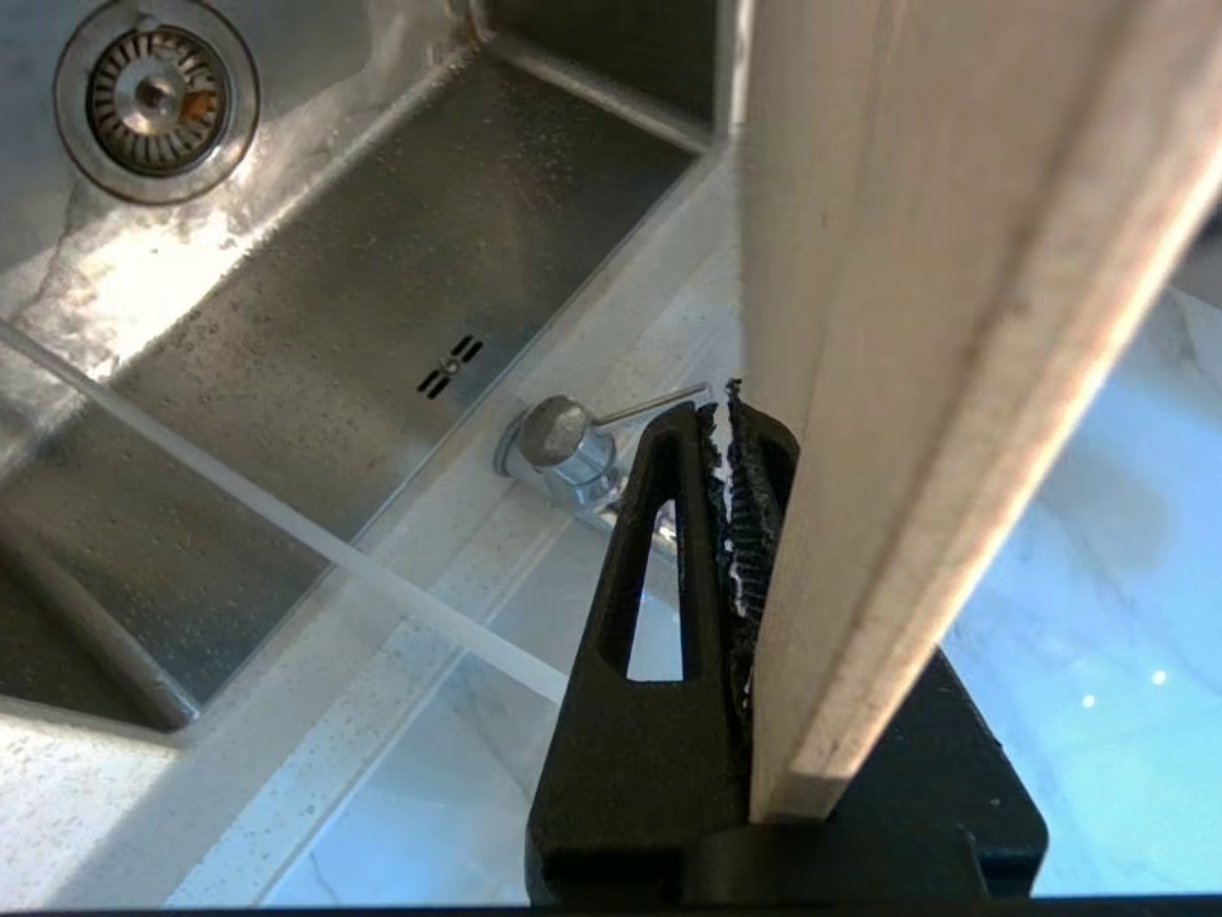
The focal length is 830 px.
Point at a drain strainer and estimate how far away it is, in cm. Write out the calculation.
Position in the image: (157, 74)
Edges: (55, 101), (256, 101)
Size in the image = 256 - 55 = 201 px
Actual size ≈ 10.9 cm
Depth = focal length · actual size / size in the image = 830 · 10.9 / 201 = 45.0 cm
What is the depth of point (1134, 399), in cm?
61.6
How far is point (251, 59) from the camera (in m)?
0.49
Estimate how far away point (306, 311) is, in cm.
53.1
